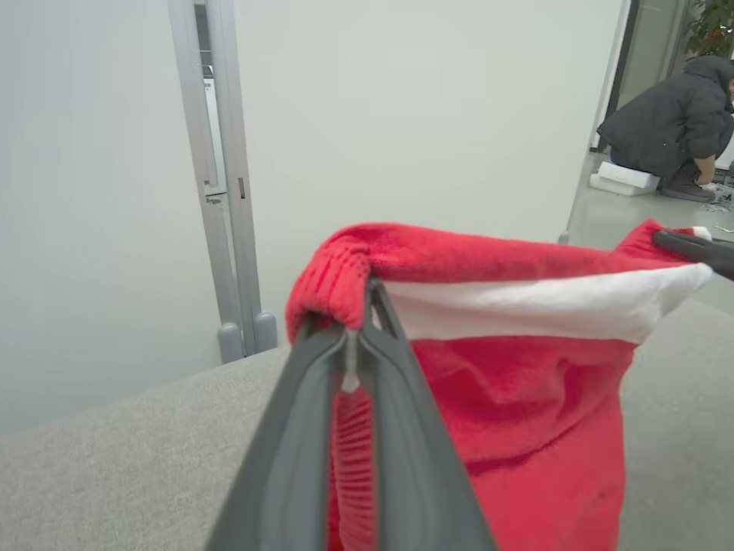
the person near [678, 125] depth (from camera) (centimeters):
240.8
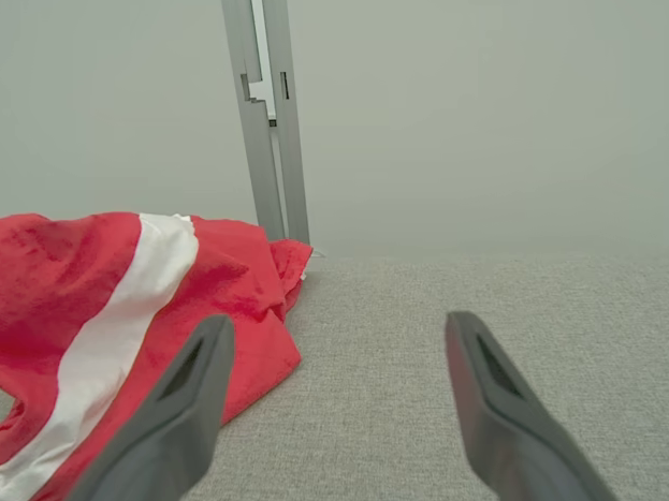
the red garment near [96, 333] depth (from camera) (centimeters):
27.3
